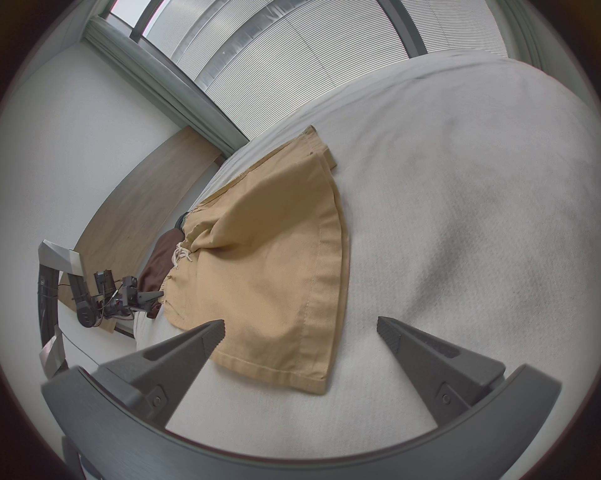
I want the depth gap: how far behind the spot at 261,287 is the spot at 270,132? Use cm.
61.1cm.
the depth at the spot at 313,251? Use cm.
12.9cm.
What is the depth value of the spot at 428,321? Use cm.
6.6cm.
